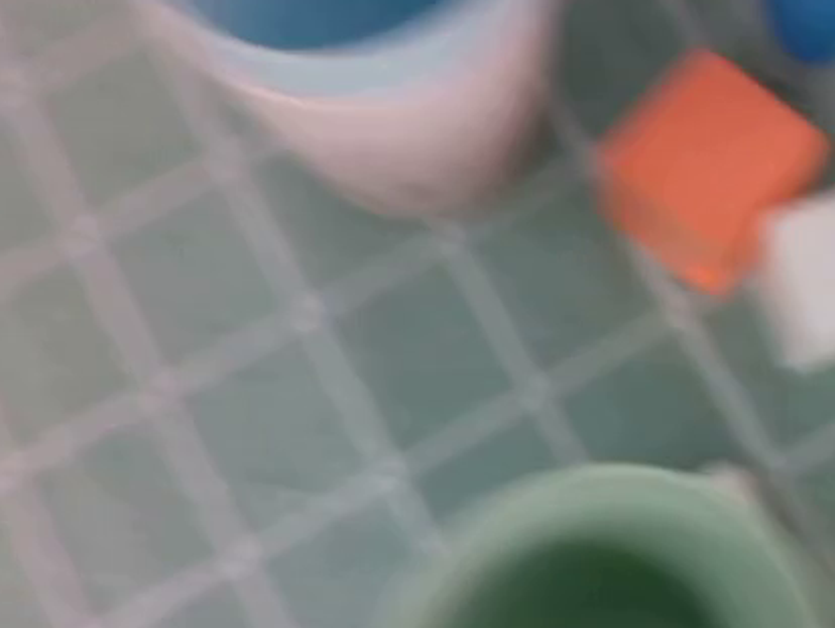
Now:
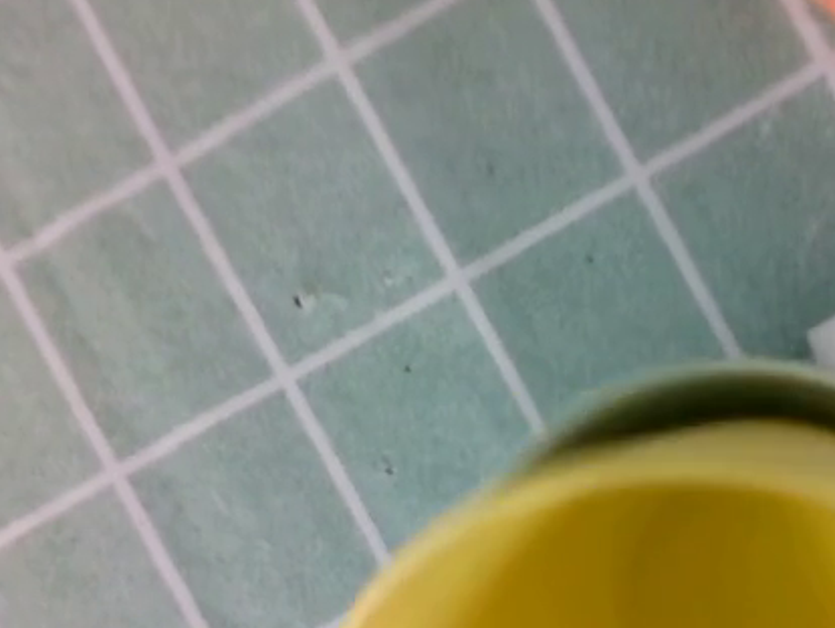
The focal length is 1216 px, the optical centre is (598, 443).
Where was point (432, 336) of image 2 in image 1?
[385, 523]
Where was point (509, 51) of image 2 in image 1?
[446, 309]
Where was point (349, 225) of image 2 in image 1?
[319, 439]
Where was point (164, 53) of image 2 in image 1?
[175, 314]
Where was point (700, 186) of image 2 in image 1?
[594, 404]
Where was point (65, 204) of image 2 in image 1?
[86, 430]
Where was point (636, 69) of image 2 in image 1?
[542, 321]
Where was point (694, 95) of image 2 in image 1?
[586, 338]
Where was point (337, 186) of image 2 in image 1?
[310, 410]
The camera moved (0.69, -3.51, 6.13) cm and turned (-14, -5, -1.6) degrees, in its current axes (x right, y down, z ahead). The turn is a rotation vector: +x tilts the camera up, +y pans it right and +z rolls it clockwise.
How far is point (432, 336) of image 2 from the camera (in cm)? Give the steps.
Match in image 1: (385, 523)
Lens distortion: small
With the camera's turn undone = (385, 523) rotated by (14, 5, 1.6) degrees = (493, 219)
Disparity in y = 219 − 336 = -117 px
Pixels from centre = 219 − 443 = -224 px
Depth = (focal length × move down − pixels from centre × move ahead) / disparity = (1216 × (-3.51) − (-224) × 6.13) / (-117) = (-4268.16 − (-1373.12)) / (-117) = -2895.04 / (-117) = 24.7 cm
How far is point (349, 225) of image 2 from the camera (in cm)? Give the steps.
Match in image 1: (319, 439)
Lens distortion: small
With the camera's turn undone = (319, 439) rotated by (14, 5, 1.6) degrees = (427, 131)
Disparity in y = 131 − 225 = -94 px
Pixels from centre = 131 − 443 = -312 px
Depth = (focal length × move down − pixels from centre × move ahead) / disparity = (1216 × (-3.51) − (-312) × 6.13) / (-94) = (-4268.16 − (-1912.56)) / (-94) = -2355.6 / (-94) = 25.1 cm
